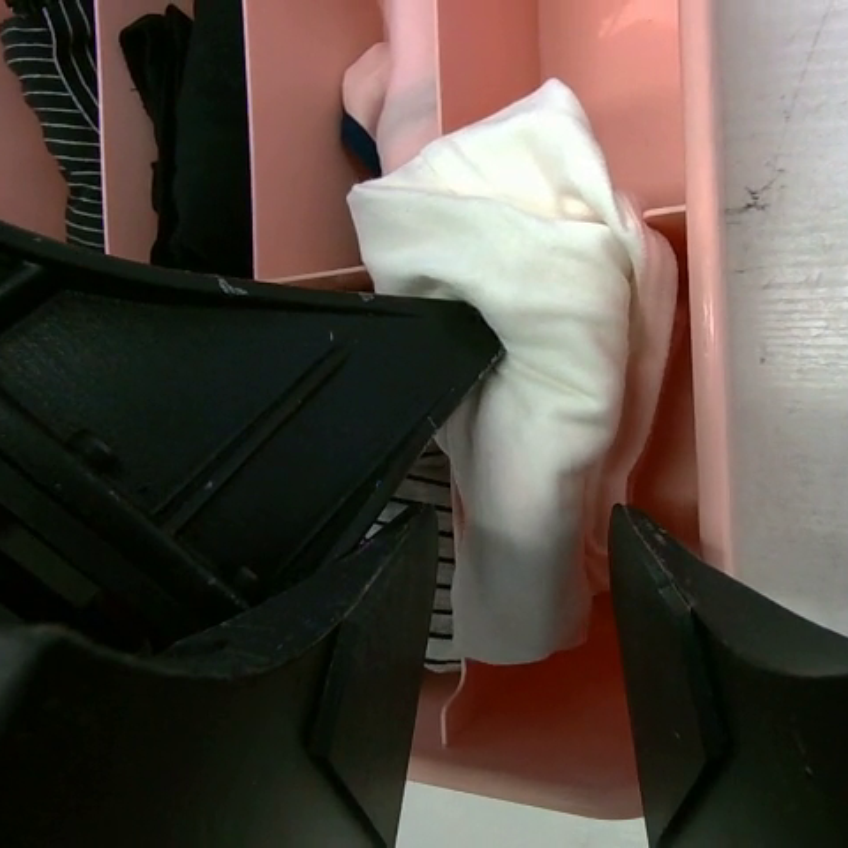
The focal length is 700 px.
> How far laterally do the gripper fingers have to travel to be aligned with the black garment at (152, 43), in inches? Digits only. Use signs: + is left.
4.4
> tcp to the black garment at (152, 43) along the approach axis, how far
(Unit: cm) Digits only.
14.3
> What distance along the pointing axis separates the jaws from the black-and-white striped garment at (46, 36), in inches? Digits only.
6.3
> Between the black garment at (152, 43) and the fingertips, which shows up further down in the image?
The fingertips.
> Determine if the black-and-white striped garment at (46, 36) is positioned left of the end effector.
Yes.
